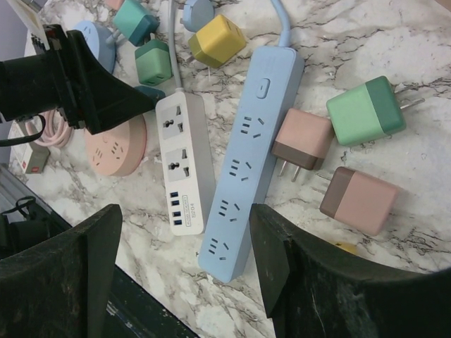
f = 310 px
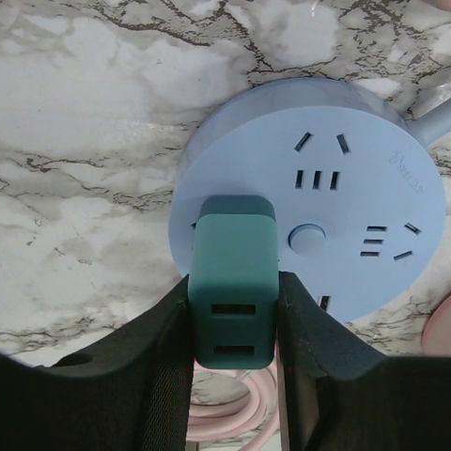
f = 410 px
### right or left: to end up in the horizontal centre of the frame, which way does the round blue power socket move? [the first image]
Right

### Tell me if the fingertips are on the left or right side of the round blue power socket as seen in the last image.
Left

